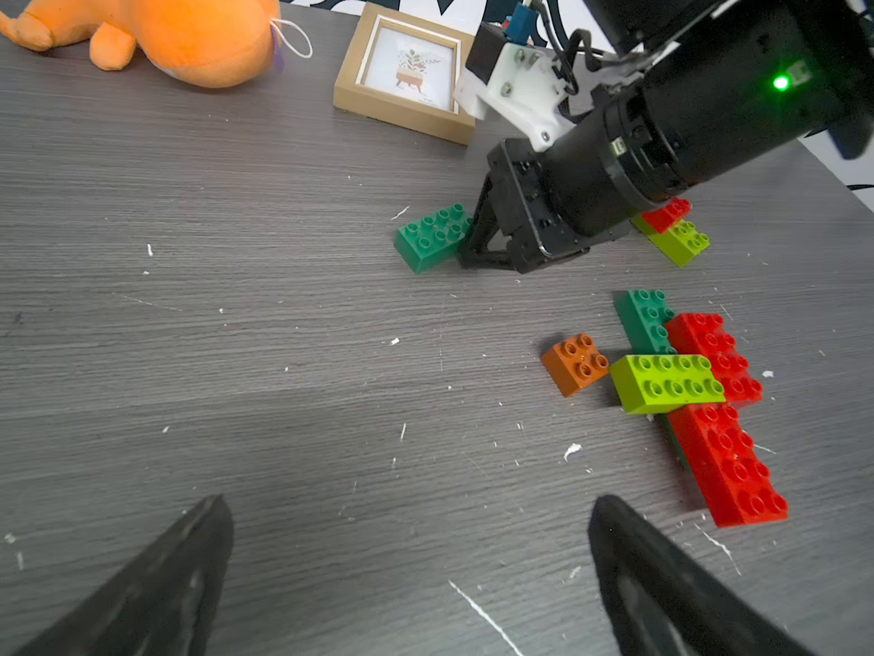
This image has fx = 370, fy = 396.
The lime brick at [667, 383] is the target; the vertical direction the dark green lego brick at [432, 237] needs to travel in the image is down.
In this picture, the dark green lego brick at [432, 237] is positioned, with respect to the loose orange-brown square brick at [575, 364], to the left.
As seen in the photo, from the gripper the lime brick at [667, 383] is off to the right.
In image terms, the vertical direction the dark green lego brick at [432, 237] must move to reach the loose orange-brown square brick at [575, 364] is down.
